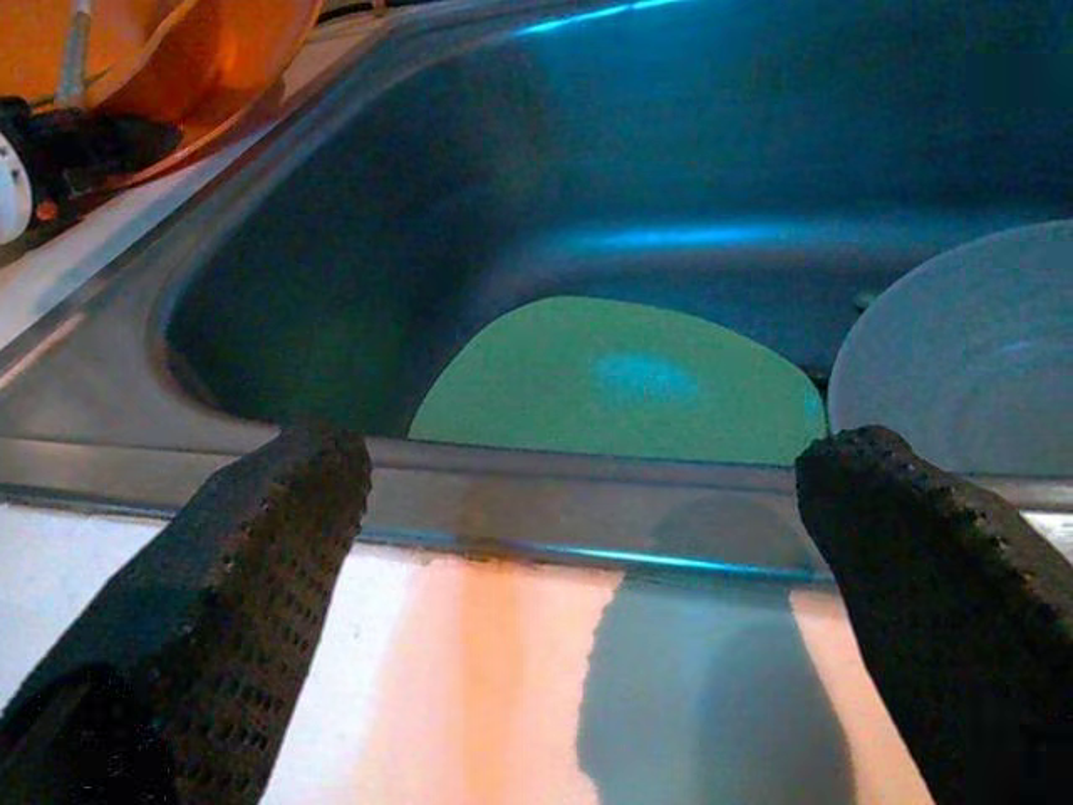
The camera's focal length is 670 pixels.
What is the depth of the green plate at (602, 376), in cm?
38.5
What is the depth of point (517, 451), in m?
0.147
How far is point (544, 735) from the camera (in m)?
0.106
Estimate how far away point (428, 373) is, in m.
0.411
